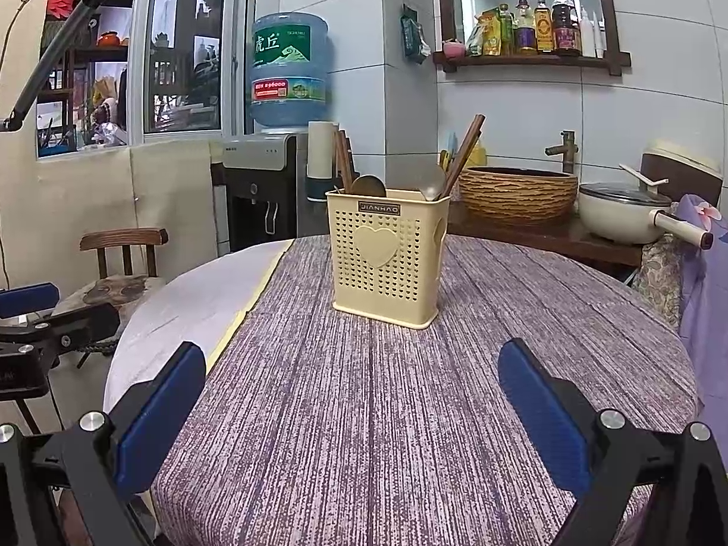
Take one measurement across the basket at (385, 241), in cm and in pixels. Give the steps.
True size ≈ 13.5 cm
Edge pixels: (331, 252), (440, 262)
Size in the image = √((440 − 331)² + (262 − 252)²) = 109 px
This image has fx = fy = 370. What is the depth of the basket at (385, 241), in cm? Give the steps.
Depth = focal length × true size ÷ size in the image = 370 × 13.5 ÷ 109 = 45.8 cm
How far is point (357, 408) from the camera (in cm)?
29.1
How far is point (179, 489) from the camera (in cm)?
18.8
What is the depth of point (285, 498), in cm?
19.4
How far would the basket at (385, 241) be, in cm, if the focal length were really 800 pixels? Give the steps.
Depth = focal length × true size ÷ size in the image = 800 × 13.5 ÷ 109 = 99.1 cm
